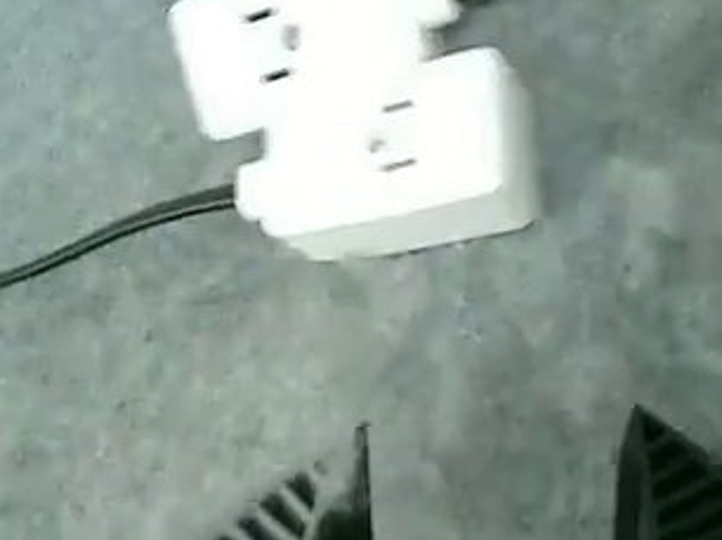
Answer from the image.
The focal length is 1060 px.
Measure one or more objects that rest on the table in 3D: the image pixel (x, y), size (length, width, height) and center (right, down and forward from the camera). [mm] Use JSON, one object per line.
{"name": "white power plug", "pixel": [447, 154], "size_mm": [58, 31, 22], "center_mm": [5, -17, 205]}

